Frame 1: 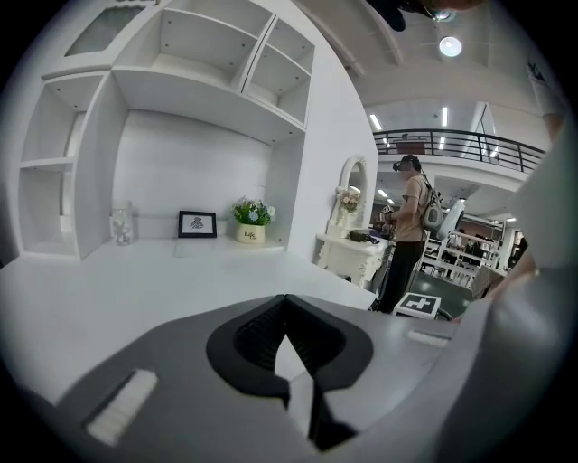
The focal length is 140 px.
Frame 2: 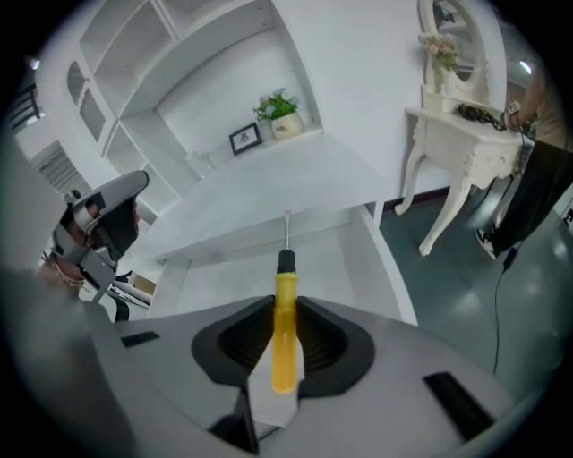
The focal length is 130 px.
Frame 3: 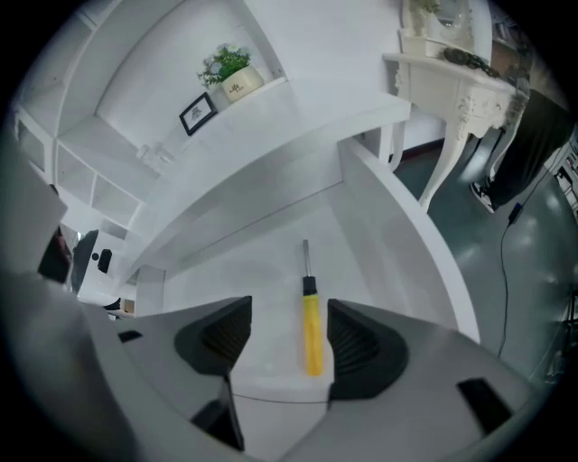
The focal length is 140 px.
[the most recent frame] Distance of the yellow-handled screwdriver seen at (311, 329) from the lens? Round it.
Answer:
Looks like 13 centimetres.
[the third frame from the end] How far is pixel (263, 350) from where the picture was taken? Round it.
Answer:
I'd estimate 7 centimetres.
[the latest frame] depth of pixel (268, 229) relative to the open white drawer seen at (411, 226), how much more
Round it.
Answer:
I'd say 15 centimetres.
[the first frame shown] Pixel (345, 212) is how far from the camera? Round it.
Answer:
110 centimetres from the camera.
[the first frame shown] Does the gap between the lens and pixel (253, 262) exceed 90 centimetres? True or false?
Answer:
false
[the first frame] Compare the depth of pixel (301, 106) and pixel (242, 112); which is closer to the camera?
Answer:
Pixel (242, 112) is closest.
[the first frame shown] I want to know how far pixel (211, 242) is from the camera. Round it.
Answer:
48 centimetres, roughly.
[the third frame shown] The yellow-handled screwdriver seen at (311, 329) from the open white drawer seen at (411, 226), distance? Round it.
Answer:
They're about 14 centimetres apart.
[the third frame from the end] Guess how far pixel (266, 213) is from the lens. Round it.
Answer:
52 centimetres from the camera.
